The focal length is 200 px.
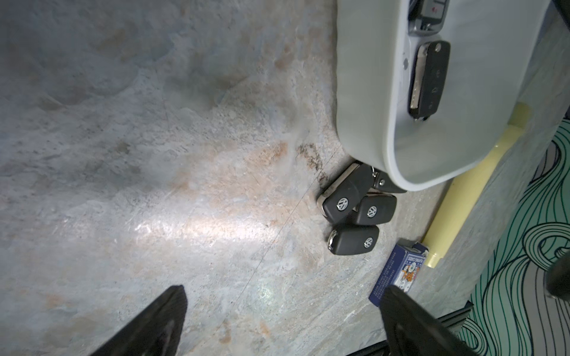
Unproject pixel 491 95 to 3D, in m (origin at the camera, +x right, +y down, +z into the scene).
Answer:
(0.194, -0.073, 0.184)

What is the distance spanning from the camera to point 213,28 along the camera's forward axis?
119mm

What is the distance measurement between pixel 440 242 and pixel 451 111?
189mm

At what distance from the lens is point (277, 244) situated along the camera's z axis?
191 millimetres

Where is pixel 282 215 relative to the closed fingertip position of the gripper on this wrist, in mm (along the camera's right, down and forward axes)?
(1, -20, 88)

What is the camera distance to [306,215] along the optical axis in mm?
197

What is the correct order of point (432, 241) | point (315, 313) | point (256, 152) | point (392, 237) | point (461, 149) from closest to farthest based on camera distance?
point (256, 152), point (461, 149), point (315, 313), point (392, 237), point (432, 241)

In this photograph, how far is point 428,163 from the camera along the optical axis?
0.574 feet

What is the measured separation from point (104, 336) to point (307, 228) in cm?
17.6

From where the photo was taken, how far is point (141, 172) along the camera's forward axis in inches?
4.94

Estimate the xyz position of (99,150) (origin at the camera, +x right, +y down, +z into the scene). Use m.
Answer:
(-0.103, -0.016, 0.113)

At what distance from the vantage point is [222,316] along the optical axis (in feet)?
0.616

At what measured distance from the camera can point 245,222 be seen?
0.169 meters

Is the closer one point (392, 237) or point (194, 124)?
point (194, 124)

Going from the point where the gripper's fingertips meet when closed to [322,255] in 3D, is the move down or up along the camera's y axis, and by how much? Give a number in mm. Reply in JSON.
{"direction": "down", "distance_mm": 29}

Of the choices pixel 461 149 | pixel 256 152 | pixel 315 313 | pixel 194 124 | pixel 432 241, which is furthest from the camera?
pixel 432 241

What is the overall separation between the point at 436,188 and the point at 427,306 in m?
0.288

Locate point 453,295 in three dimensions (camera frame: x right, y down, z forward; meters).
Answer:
(0.415, 0.259, 0.481)

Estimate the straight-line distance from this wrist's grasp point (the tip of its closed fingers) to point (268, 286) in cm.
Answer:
11.9

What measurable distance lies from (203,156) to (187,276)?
9.2cm

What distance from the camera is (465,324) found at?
0.602 m

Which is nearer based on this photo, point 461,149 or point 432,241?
point 461,149

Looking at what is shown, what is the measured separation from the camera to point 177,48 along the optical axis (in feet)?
0.376

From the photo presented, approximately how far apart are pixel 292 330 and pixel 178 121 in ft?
0.807

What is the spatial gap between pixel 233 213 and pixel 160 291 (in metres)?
0.078

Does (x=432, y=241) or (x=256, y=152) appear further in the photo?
(x=432, y=241)

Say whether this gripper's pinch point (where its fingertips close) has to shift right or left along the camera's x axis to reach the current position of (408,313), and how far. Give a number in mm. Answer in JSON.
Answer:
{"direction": "right", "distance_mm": 47}
